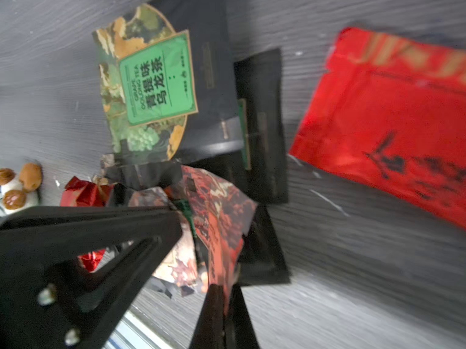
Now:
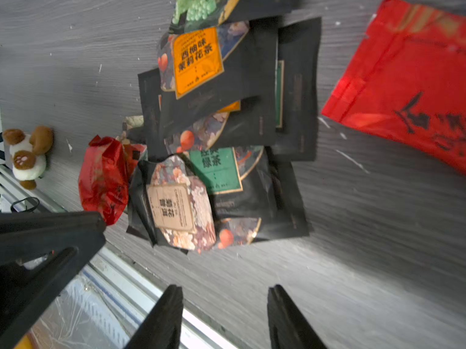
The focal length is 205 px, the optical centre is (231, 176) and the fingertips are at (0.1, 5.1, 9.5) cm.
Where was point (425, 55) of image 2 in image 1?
[394, 91]
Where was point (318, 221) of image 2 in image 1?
[299, 266]
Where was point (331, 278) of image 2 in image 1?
[320, 329]
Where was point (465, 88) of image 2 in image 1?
[442, 128]
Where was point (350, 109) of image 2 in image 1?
[318, 150]
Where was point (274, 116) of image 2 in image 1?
[242, 160]
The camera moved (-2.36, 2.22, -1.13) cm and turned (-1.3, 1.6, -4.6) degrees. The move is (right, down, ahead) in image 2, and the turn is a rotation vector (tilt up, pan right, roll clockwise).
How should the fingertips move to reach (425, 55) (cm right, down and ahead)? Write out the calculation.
Same point in image 1: (394, 91)
Lens distortion: small
Corrected for the turn = (394, 91) rotated by (1.3, -1.6, 4.6) degrees = (393, 100)
Parallax in y = 100 - 55 = 45 px
Pixels from centre = 100 - 176 = -76 px
Depth = (focal length × move down - pixels from centre × move ahead) / parallax = (205 × 2.22 - (-76) × (-1.13)) / 45 = (455.1 - 85.88) / 45 = 369.22 / 45 = 8.2 cm
Right of the camera ≈ 7.8 cm
Down from the camera ≈ -4.5 cm
Offset = (right, down, depth) - fingertips = (7.8, -4.5, 8.2) - (0.1, 5.1, 9.5) = (7.7, -9.6, -1.3) cm
Between the fingers? no
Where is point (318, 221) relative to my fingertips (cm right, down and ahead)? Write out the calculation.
Same point in image 1: (299, 266)
Lens distortion: small
Corrected for the turn = (299, 266) rotated by (1.3, -1.6, 4.6) degrees = (285, 265)
Parallax in y = 265 - 221 = 44 px
Pixels from centre = 265 - 176 = 89 px
Depth = (focal length × move down - pixels from centre × move ahead) / parallax = (205 × 2.22 - 89 × (-1.13)) / 44 = (455.1 - (-100.57)) / 44 = 555.67 / 44 = 12.6 cm
Right of the camera ≈ 5.3 cm
Down from the camera ≈ 2.5 cm
Offset = (right, down, depth) - fingertips = (5.3, 2.5, 12.6) - (0.1, 5.1, 9.5) = (5.2, -2.6, 3.1) cm
Between the fingers? no
